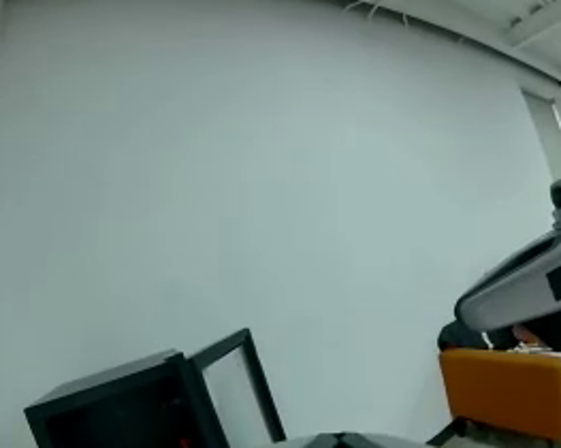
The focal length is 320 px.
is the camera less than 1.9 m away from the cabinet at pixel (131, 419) yes
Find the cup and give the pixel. no cup in view
